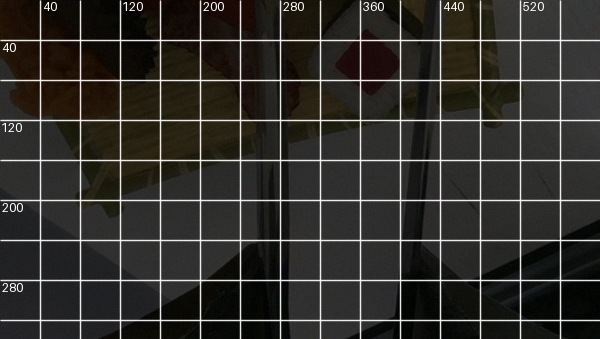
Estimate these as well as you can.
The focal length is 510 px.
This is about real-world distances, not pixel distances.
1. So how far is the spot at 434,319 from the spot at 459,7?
about 15.3cm
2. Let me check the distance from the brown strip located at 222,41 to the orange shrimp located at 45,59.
about 7.0cm
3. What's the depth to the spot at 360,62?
about 20.8cm
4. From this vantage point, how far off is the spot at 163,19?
about 22.3cm
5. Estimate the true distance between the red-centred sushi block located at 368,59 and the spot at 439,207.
about 12.3cm
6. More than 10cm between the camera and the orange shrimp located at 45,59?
yes
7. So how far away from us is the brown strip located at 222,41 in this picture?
about 22.6cm
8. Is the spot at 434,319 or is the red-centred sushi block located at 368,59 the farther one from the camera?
the red-centred sushi block located at 368,59
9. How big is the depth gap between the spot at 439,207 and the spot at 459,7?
about 8.3cm
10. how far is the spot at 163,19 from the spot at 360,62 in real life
about 8.5cm
